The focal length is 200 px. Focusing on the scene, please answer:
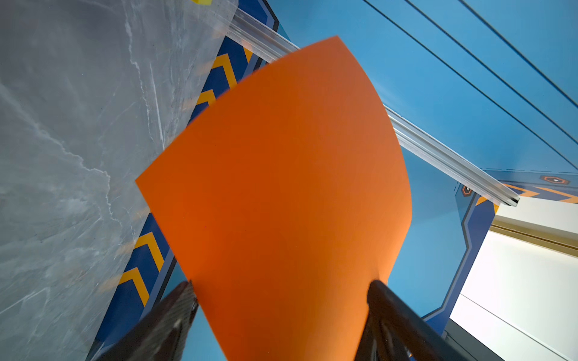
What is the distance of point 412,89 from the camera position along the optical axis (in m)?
0.418

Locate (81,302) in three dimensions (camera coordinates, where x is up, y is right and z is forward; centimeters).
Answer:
(-15.0, -25.6, 25.7)

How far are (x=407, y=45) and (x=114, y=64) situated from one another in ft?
1.284

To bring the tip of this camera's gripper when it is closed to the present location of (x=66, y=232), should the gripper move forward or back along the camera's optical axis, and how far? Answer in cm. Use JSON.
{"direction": "forward", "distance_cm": 8.3}

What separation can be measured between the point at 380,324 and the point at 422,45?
0.382 metres

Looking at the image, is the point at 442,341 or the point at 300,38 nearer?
the point at 442,341

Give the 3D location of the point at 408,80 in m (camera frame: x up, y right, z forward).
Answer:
(0.179, 0.248, 0.399)

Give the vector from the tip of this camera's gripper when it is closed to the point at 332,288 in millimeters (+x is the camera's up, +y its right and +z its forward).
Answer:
(3, 23, -3)

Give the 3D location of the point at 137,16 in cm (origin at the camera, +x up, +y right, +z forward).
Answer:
(11.8, -11.3, 15.7)

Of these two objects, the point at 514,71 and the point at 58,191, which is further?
the point at 514,71

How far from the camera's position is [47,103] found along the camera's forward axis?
0.386 ft

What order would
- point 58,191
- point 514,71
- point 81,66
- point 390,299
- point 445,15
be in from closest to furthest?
point 390,299 < point 81,66 < point 58,191 < point 445,15 < point 514,71

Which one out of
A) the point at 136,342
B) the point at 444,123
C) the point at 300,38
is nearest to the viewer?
the point at 136,342

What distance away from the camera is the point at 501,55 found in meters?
0.275

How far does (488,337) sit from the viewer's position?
141.1 centimetres

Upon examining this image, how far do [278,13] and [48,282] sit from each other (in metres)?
0.478

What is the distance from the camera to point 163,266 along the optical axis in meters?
0.465

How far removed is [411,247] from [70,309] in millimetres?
731

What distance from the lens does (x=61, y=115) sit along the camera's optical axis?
130 mm

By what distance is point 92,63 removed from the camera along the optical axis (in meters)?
0.136

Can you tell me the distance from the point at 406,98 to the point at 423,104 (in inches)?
1.51

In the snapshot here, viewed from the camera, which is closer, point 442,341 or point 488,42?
point 442,341

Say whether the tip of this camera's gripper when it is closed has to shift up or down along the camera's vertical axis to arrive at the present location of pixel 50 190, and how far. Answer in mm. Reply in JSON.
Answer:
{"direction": "up", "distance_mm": 42}

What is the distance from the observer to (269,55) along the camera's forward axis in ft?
1.518

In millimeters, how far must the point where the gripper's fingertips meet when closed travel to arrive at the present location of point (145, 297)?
525

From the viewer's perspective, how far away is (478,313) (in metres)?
1.485

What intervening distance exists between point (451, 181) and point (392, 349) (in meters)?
0.710
